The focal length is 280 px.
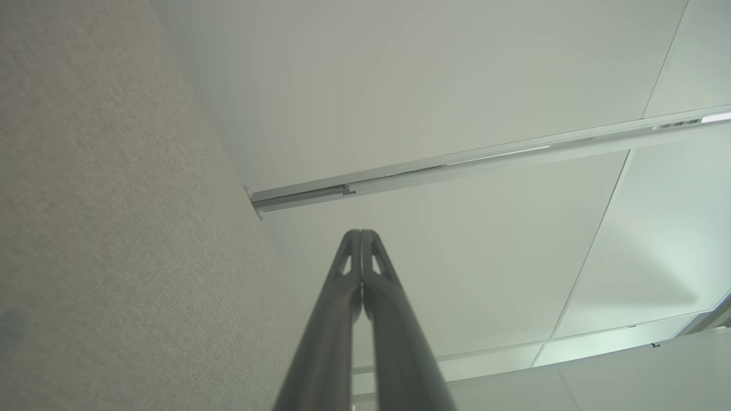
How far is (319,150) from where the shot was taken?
66.3 centimetres

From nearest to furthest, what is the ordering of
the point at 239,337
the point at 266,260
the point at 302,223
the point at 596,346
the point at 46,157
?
1. the point at 46,157
2. the point at 239,337
3. the point at 266,260
4. the point at 302,223
5. the point at 596,346

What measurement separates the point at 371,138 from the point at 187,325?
0.521m

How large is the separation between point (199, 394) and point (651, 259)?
54.60 inches

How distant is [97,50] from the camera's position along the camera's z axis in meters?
0.179

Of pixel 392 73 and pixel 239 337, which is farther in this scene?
pixel 392 73

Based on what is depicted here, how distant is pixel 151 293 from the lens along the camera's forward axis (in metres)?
0.186

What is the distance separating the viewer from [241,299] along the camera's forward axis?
0.299 meters

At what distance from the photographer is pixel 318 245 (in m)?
0.847

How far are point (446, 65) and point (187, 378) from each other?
0.615 meters

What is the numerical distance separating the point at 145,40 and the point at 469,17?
20.22 inches

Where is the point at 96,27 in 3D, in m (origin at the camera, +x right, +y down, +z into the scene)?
(-0.180, -0.117, 0.180)

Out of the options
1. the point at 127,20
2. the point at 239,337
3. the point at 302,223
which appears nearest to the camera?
the point at 127,20

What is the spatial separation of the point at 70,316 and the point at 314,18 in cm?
53.5

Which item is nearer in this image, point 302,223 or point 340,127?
point 340,127

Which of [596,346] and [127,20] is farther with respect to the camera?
[596,346]

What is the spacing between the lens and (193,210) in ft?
0.816

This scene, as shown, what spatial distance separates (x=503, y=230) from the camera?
85.0 cm

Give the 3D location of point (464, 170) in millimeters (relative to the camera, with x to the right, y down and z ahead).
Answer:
(245, -71, 694)

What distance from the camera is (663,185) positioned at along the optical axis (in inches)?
30.90

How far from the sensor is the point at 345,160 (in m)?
0.683

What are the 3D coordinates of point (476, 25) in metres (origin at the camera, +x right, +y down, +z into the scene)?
(0.210, -0.328, 0.522)

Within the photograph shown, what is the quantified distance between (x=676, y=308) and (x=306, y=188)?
5.353 feet
